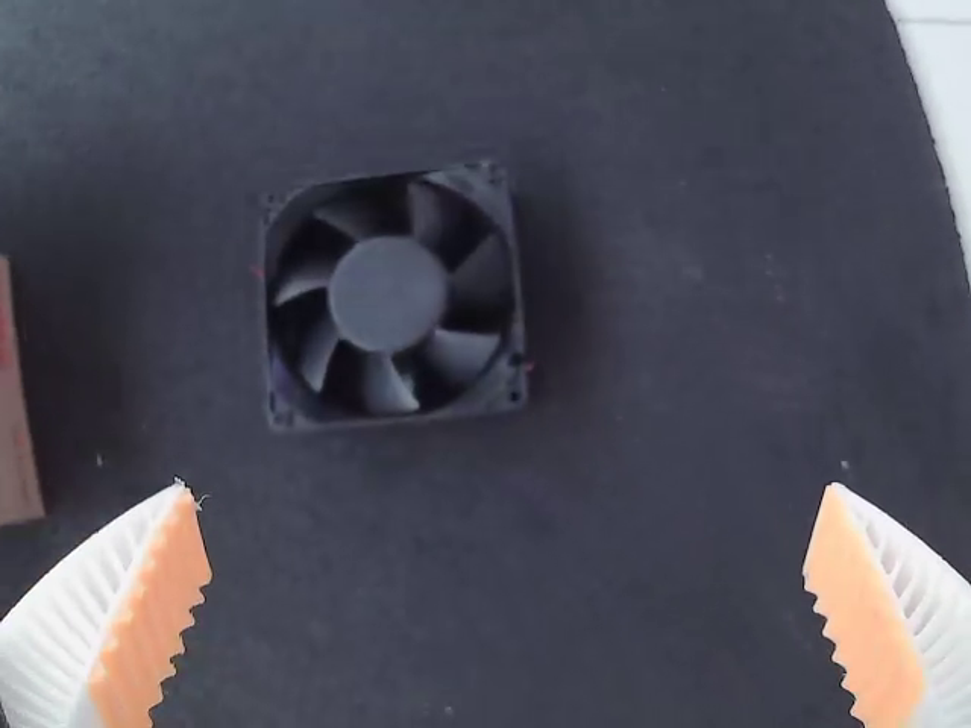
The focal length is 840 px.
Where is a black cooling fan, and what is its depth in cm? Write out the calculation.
Location: (396, 304)
Edge pixels: (266, 305), (517, 285)
Size in the image = sqrt((517 - 266)^2 + (305 - 285)^2) = 252 px
Physical size ≈ 9.4 cm
Depth = focal length * physical size / size in the image = 840 * 9.4 / 252 = 31.3 cm
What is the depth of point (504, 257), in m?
0.304
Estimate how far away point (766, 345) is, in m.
0.320
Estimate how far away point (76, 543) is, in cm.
32.2
